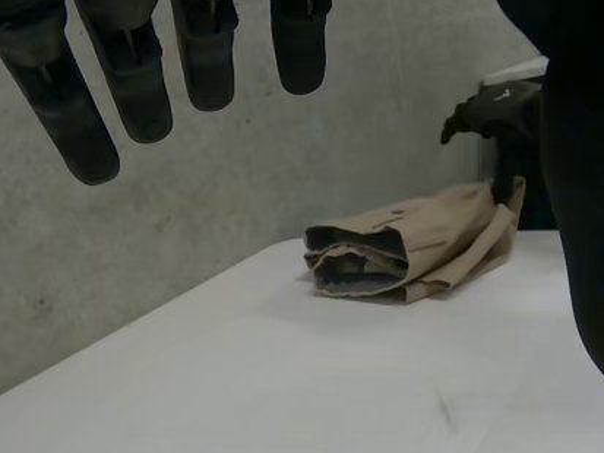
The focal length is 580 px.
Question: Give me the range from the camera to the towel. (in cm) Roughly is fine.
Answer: Estimated at 59 cm.

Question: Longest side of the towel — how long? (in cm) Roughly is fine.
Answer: That's around 25 cm.

